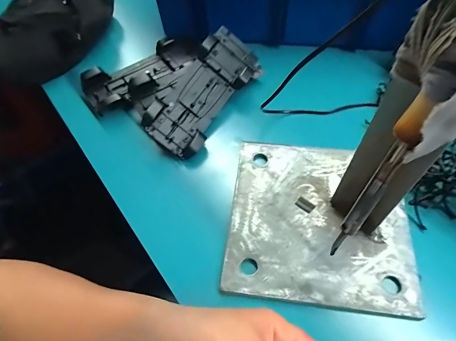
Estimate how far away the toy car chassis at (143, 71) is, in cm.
50.1
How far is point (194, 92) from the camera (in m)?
0.436
